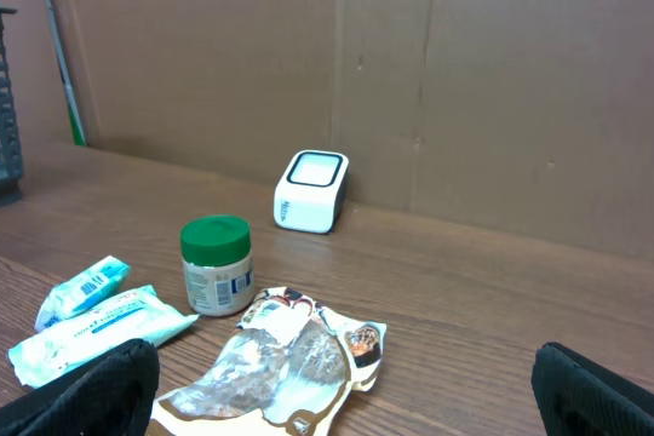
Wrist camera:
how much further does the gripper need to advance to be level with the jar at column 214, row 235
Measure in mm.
approx. 258 millimetres

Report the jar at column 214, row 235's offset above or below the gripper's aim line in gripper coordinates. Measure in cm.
10.0 centimetres down

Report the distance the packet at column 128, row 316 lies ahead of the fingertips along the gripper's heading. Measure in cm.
approx. 20.3 centimetres

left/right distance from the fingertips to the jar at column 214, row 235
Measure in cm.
12.7 centimetres to the left

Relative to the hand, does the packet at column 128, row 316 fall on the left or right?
left

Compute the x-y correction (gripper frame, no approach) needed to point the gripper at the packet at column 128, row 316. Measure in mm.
194 millimetres to the left; 152 millimetres down

